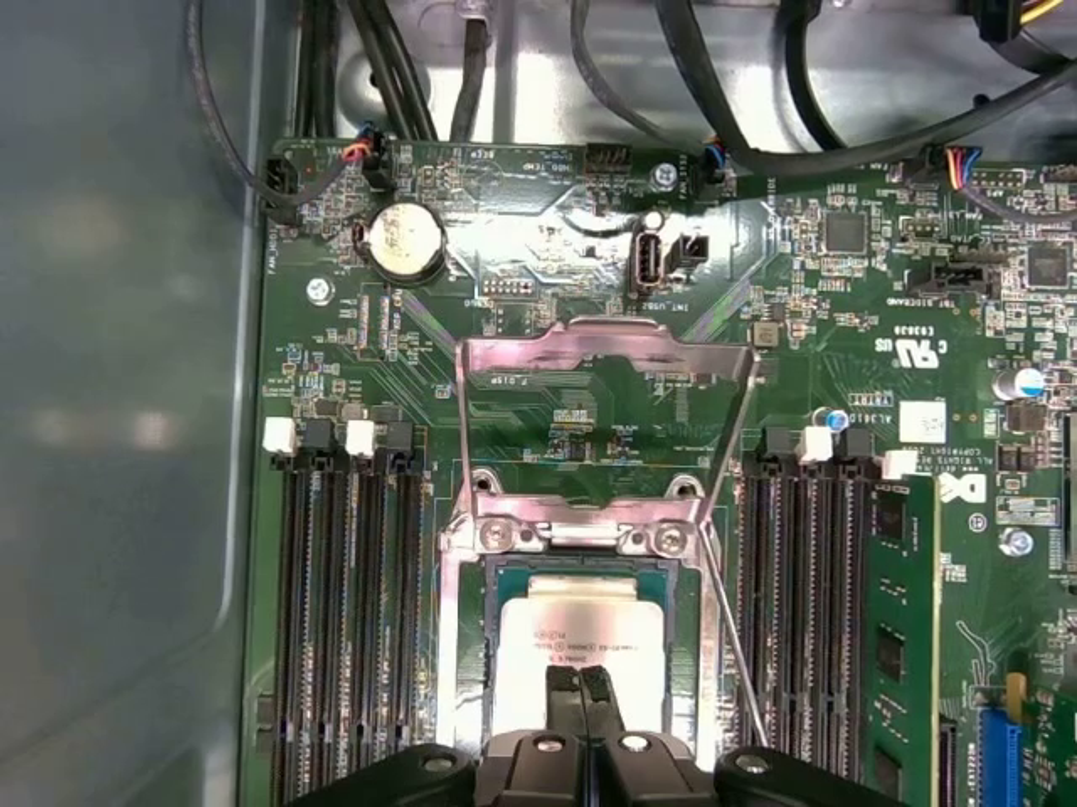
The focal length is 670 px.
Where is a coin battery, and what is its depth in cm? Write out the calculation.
Pixel: (406, 241)
Opposite edges: (405, 202), (405, 284)
Apparent size = 284 − 202 = 82 px
True size ≈ 2.3 cm
Depth = focal length × true size ÷ apparent size = 670 × 2.3 ÷ 82 = 18.8 cm
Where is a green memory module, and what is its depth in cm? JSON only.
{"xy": [901, 639], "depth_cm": 16.0}
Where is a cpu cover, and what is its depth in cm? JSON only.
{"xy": [593, 333], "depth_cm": 12.5}
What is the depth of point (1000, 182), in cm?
18.8
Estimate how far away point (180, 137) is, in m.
0.146
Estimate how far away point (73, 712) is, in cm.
11.7
